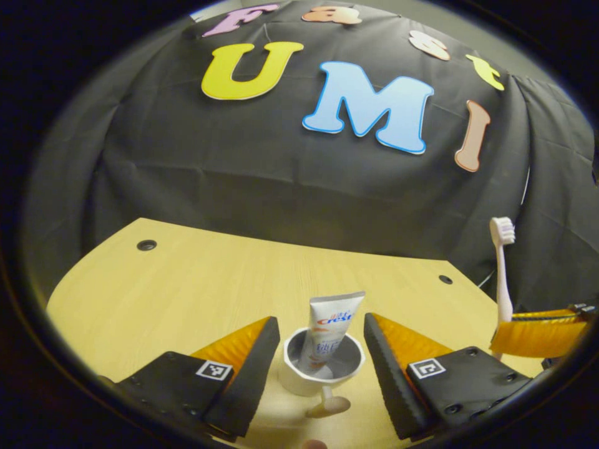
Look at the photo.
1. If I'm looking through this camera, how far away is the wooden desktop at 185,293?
0.301 meters
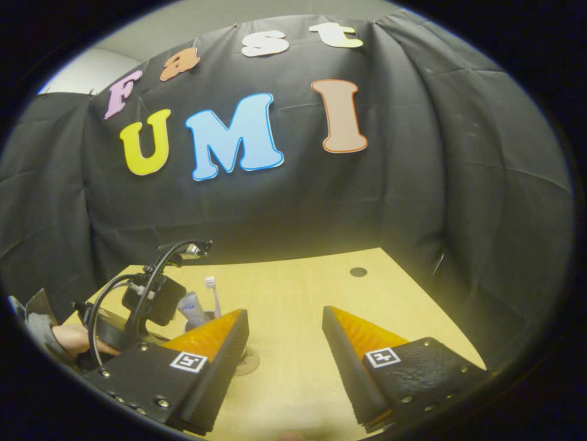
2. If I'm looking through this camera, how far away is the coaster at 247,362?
0.256 meters
